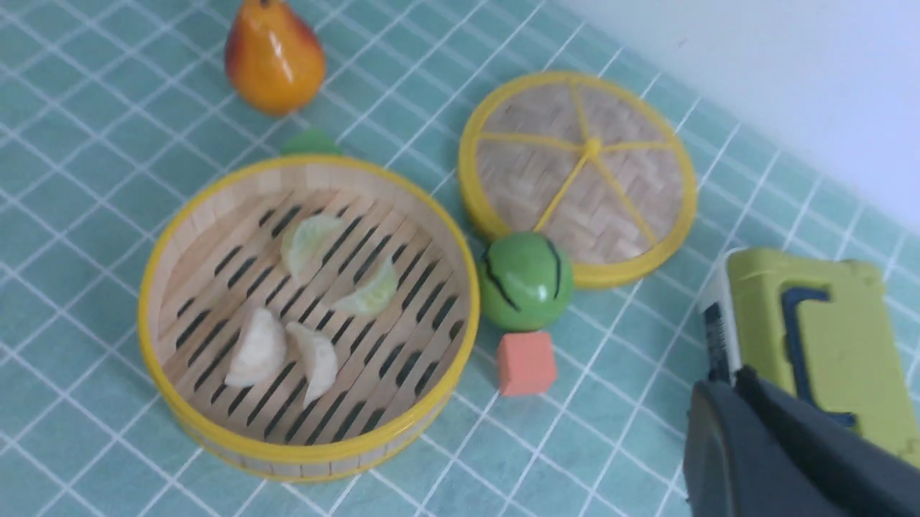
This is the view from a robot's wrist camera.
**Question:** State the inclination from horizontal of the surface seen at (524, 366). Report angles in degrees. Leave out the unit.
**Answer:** 6

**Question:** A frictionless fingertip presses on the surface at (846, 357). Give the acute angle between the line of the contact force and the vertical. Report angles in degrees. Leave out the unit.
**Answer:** 3

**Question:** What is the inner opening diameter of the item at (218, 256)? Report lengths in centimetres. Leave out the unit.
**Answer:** 20

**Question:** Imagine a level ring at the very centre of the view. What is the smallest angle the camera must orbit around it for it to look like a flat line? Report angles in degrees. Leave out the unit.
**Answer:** 63

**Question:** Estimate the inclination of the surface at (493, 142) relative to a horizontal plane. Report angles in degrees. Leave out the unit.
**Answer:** 8

